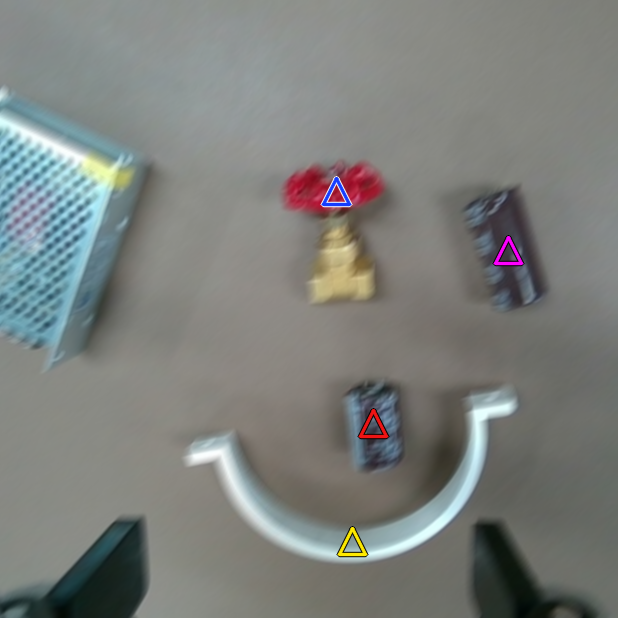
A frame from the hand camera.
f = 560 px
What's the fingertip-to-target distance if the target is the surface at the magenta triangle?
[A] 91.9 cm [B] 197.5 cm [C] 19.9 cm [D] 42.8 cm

C

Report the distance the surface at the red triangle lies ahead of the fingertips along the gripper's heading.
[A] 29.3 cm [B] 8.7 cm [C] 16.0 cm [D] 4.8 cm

C

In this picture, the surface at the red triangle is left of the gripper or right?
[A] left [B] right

B

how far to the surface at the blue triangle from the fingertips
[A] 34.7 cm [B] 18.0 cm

B

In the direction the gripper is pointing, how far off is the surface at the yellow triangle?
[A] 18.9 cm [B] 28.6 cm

A

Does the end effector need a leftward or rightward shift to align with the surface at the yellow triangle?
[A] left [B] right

B

